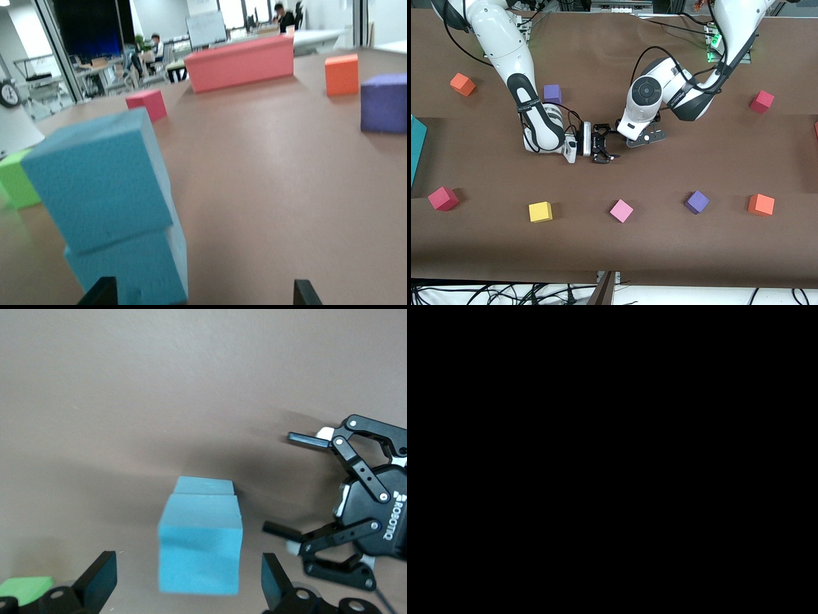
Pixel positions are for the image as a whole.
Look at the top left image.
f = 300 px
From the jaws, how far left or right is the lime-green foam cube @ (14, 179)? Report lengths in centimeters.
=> Left by 25.3 cm.
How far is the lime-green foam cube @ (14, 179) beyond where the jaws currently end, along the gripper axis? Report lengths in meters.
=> 0.215 m.
